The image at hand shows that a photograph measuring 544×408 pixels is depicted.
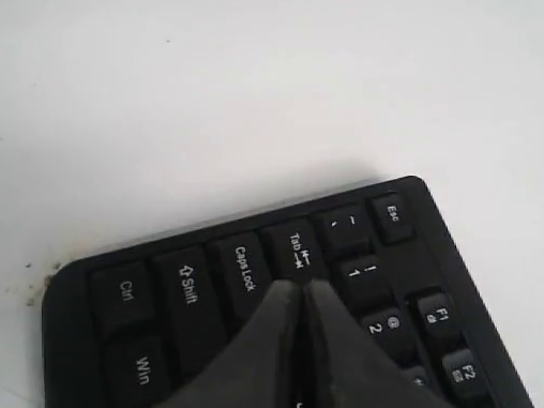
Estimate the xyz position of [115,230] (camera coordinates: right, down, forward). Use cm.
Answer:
(-5.8, 1.0, 19.7)

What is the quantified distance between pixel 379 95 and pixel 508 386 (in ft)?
0.43

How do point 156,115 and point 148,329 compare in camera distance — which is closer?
point 148,329

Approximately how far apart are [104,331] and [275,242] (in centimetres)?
6.0

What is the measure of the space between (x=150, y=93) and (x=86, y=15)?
0.05 m

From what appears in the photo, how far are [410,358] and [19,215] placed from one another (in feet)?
0.47

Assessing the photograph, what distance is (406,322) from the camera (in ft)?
0.56

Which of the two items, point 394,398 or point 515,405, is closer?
point 394,398

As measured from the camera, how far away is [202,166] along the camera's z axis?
21.3 centimetres

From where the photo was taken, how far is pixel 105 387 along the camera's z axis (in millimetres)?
158

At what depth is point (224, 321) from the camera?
0.551 feet

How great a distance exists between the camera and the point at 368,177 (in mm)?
220

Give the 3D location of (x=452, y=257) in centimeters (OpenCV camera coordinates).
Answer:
(6.4, 1.9, 18.6)

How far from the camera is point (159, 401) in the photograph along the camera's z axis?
0.509 ft

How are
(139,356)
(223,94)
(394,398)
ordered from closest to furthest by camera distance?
(394,398)
(139,356)
(223,94)

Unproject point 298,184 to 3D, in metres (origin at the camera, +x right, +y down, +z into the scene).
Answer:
(0.011, -0.008, 0.214)

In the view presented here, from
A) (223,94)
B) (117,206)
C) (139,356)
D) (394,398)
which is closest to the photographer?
(394,398)

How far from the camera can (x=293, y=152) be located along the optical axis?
0.22m

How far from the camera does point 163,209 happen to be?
203 mm

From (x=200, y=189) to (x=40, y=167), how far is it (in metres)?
0.06

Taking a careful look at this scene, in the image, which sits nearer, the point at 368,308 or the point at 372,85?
the point at 368,308

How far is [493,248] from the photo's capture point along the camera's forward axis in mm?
212
